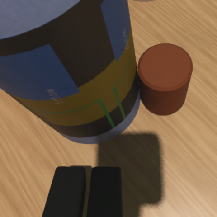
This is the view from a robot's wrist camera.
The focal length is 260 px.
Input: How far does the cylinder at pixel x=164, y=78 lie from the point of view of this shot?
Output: It's about 0.115 m away.
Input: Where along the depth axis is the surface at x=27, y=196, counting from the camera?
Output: I'd estimate 0.142 m.
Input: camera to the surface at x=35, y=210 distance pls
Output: It's about 0.138 m away.
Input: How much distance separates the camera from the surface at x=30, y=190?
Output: 0.143 m, roughly.
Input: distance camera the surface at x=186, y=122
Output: Around 0.141 m.
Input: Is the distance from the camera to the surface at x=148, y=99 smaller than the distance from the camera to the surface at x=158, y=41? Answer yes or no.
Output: yes
